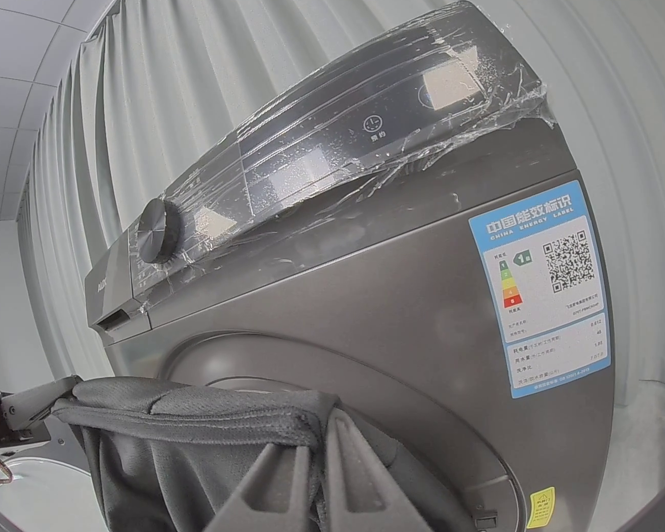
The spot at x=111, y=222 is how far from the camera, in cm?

About 103.0 cm

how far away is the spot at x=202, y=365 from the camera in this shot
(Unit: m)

About 0.242 m

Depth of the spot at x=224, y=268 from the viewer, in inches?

About 7.5 in

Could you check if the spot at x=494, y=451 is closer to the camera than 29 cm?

Yes

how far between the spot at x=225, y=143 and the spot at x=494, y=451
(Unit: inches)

About 11.8 in

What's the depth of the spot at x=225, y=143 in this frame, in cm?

About 18.6 cm

